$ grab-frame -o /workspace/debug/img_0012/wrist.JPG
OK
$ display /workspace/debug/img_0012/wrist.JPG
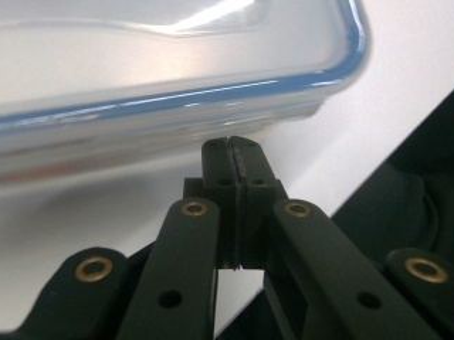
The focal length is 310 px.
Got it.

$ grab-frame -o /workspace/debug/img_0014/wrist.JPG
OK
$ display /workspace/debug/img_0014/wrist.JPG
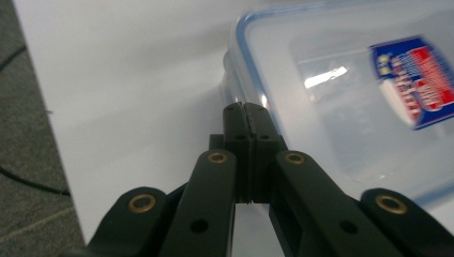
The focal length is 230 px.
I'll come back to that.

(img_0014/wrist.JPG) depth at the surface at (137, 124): 16 cm.
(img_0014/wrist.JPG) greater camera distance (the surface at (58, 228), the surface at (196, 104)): The surface at (58, 228).
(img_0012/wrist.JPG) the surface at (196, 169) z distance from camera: 13 cm.
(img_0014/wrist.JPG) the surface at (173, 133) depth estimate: 16 cm.
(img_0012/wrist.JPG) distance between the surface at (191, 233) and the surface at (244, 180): 3 cm.
